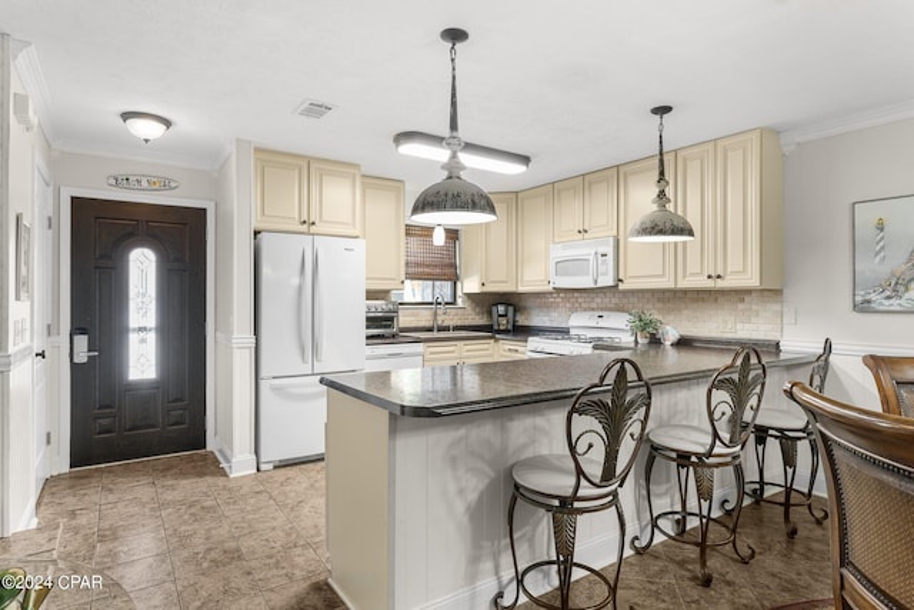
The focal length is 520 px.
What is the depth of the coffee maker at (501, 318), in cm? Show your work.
Endpoints: (503, 302), (503, 333)
Real span ≈ 34.5 cm
Span in the image = 333 − 302 = 31 px
Distance from the camera = focal length × real span / span in the image = 520 × 34.5 / 31 = 578.7 cm
